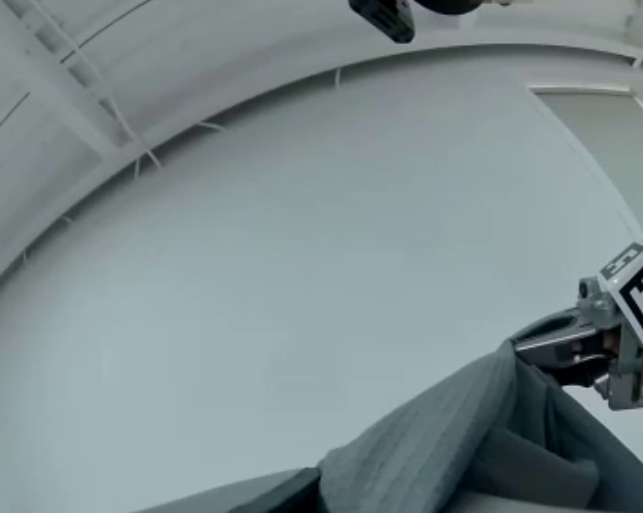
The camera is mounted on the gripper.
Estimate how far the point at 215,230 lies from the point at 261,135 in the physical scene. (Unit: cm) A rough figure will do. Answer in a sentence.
The real-world distance between the point at 261,135 and the point at 215,230 is approximately 50 cm.
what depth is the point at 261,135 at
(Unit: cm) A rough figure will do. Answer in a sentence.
The camera sees the point at 261,135 at a depth of 126 cm.
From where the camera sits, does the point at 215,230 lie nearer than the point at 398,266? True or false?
False
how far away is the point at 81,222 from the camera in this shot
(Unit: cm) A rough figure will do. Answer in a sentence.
The camera sees the point at 81,222 at a depth of 132 cm.
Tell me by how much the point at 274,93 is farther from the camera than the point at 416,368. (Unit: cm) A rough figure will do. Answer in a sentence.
Depth-wise, the point at 274,93 exceeds the point at 416,368 by 65 cm.
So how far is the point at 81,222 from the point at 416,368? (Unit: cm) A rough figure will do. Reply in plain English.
Straight-line distance, the point at 81,222 to the point at 416,368: 185 cm.
